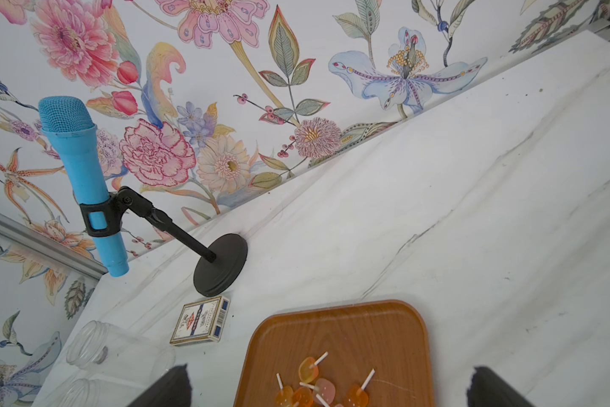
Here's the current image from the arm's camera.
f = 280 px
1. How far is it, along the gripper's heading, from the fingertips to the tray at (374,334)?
approx. 157 mm
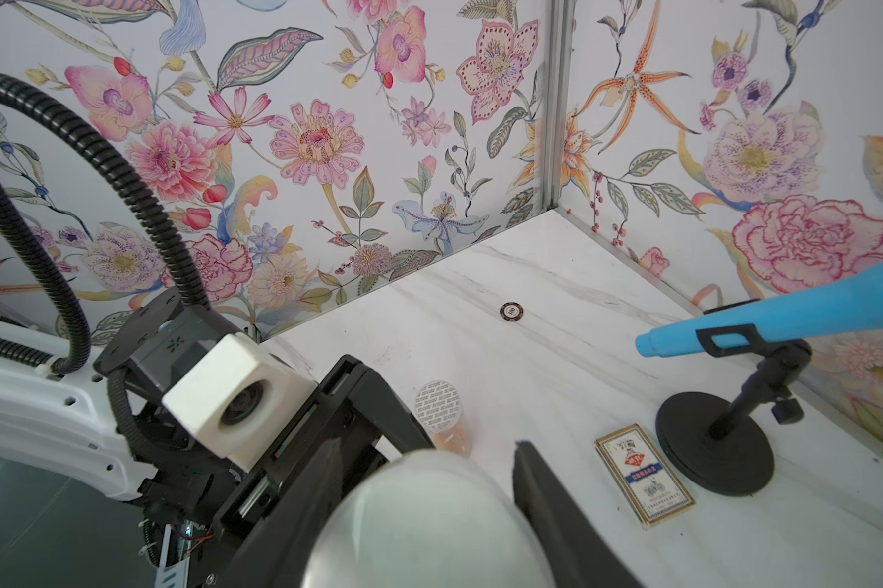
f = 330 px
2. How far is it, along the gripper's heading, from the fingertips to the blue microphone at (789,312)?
approx. 164 mm
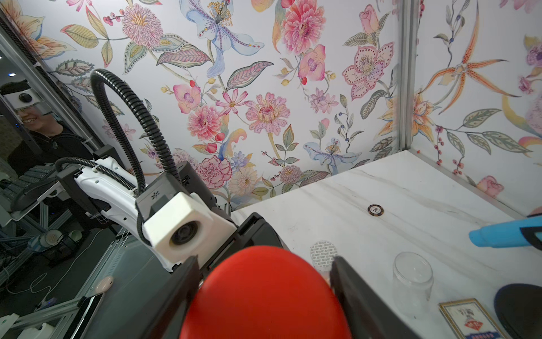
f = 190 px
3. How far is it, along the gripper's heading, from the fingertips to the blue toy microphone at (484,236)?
approx. 158 mm
